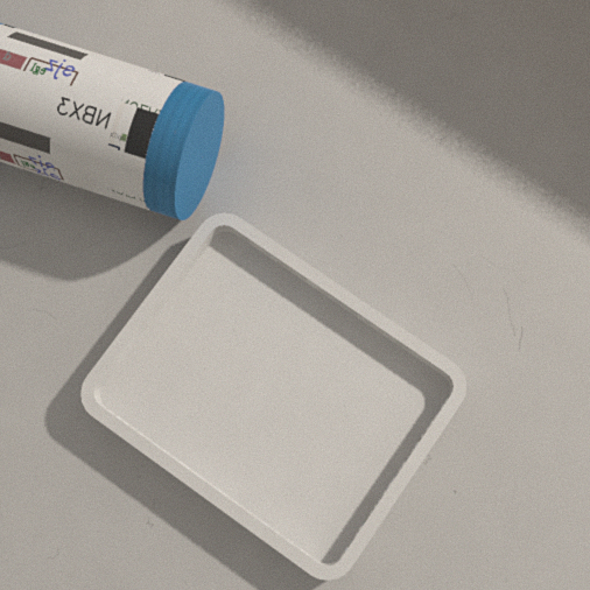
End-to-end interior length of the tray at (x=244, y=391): 13.6 cm
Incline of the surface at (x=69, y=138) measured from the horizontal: 37 deg
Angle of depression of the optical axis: 77 deg
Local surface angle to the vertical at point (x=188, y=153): 1 deg
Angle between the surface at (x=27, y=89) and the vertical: 81 deg
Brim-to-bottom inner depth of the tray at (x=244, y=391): 1.0 cm
